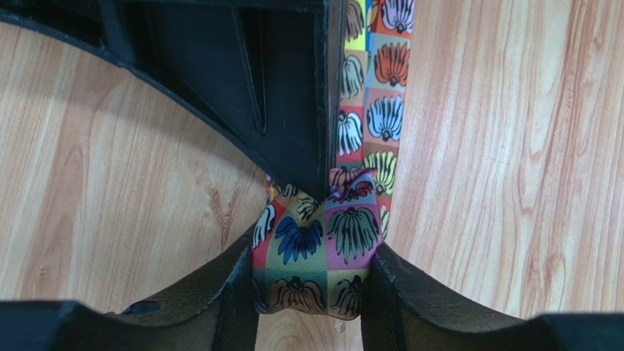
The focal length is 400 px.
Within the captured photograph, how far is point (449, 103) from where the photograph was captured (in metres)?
0.176

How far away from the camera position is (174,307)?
0.242ft

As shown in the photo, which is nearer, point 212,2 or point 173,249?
point 212,2

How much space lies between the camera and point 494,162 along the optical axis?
17.6 cm

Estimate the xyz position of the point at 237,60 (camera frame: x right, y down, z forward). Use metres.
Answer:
(-0.022, -0.034, 0.120)

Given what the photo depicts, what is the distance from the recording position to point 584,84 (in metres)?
0.182

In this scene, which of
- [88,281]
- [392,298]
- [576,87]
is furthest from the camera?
[576,87]

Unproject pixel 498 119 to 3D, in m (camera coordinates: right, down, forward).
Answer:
(0.082, -0.025, 0.177)

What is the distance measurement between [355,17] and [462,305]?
0.352ft

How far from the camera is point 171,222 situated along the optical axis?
0.162 metres

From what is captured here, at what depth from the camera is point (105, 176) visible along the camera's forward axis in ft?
0.529

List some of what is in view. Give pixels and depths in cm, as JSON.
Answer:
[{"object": "small roll", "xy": [320, 254], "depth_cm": 12.4}]

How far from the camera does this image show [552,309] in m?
0.173

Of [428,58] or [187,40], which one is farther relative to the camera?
[428,58]

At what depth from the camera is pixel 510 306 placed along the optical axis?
6.77 inches

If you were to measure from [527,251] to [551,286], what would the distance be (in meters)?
0.019

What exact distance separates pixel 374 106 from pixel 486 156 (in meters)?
0.061
